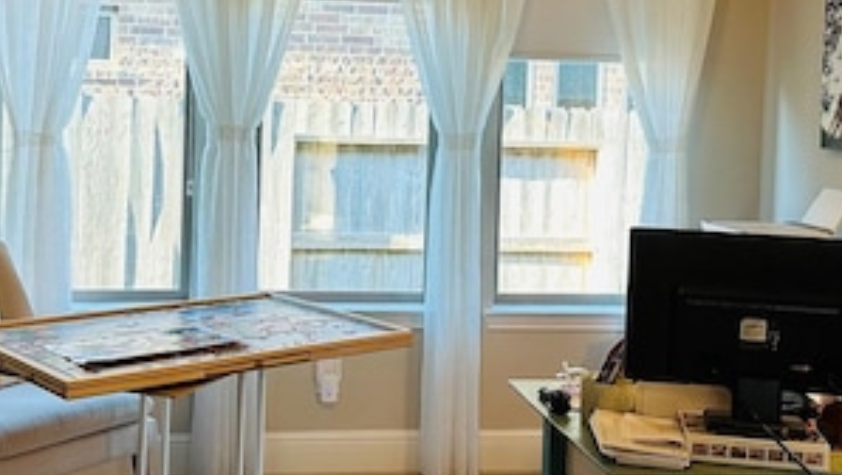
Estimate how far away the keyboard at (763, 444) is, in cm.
220.3
